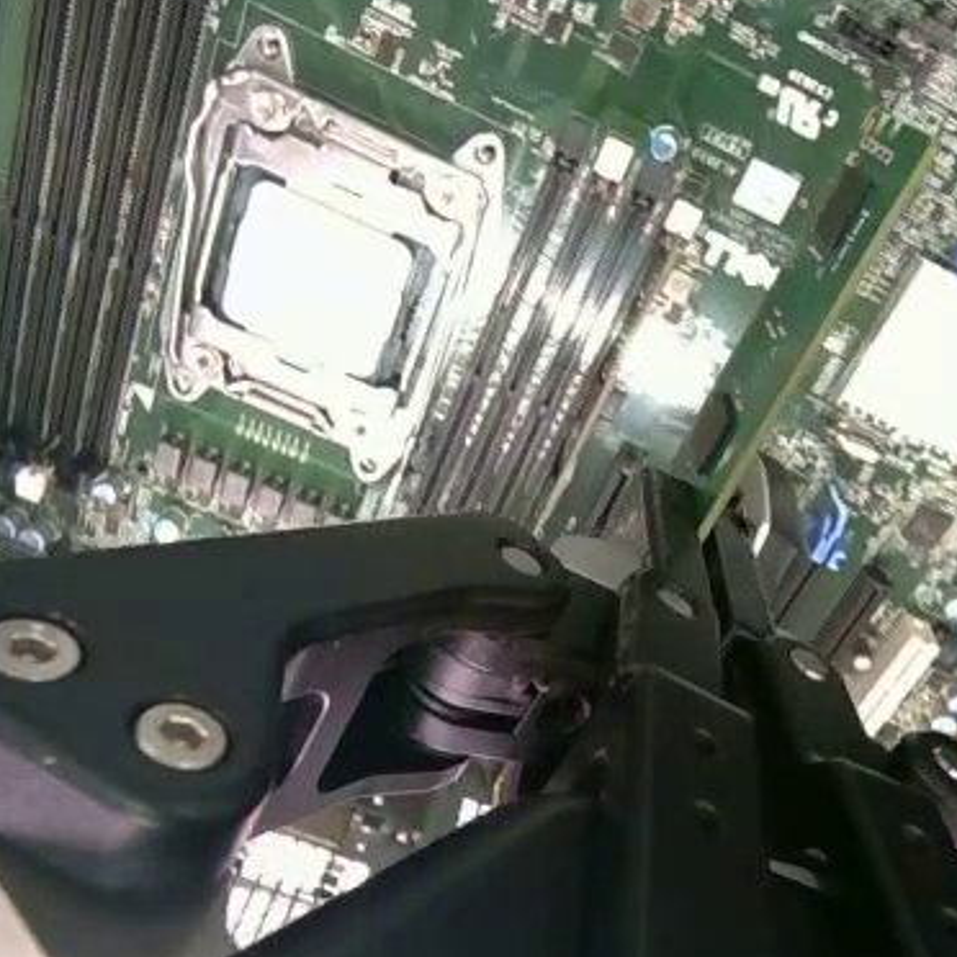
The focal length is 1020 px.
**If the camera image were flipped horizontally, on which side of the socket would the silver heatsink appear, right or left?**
Left

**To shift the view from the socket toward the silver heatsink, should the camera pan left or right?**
Right

